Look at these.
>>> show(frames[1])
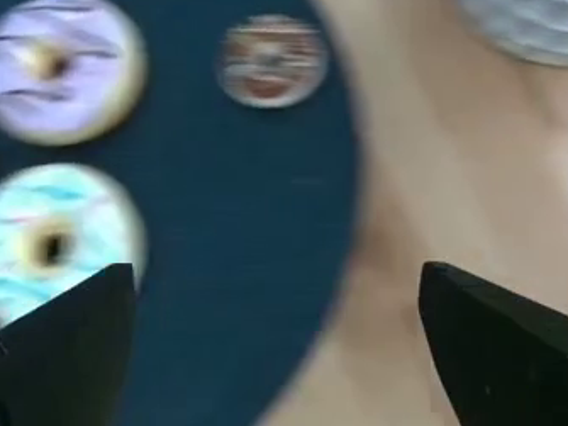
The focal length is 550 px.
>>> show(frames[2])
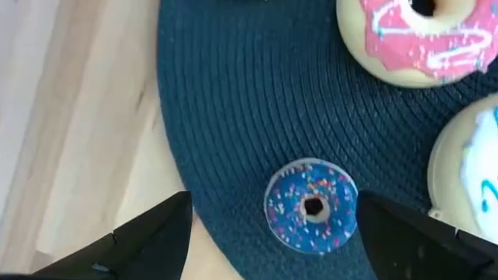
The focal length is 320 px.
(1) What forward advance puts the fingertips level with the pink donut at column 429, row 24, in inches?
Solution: About 2.5 in
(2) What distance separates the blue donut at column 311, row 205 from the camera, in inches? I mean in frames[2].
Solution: About 6.7 in
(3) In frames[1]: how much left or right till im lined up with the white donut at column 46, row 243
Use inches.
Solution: 4.0 in left
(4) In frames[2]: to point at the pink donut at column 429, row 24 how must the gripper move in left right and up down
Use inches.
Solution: 2.9 in right and 2.4 in up
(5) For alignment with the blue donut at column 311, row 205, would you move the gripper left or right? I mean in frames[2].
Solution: Right
